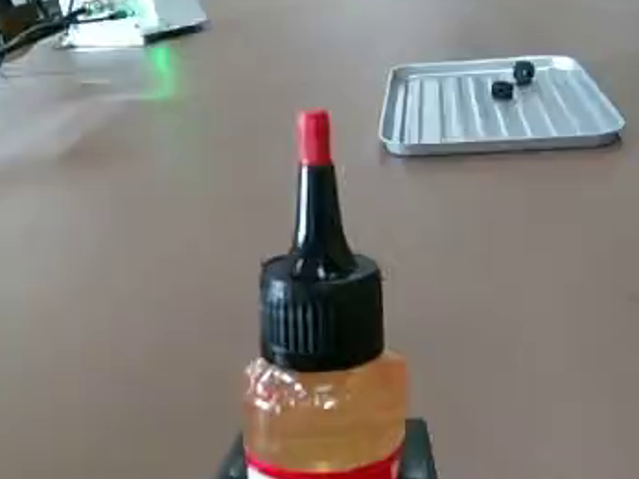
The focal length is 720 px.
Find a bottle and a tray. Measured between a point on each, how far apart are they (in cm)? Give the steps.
Bottle: at (325, 387), depth ~ 11.5 cm
Tray: at (442, 111), depth ~ 65.7 cm
Gap in the image plane ~ 13.0 cm
Depth gap = 65.7 - 11.5 = 54.2 cm
Total distance = sqrt(gap in the image plane**2 + depth gap**2) = sqrt(13.0**2 + 54.2**2) = 55.7 cm
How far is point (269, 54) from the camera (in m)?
0.971
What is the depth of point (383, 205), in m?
0.493
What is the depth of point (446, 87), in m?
0.736
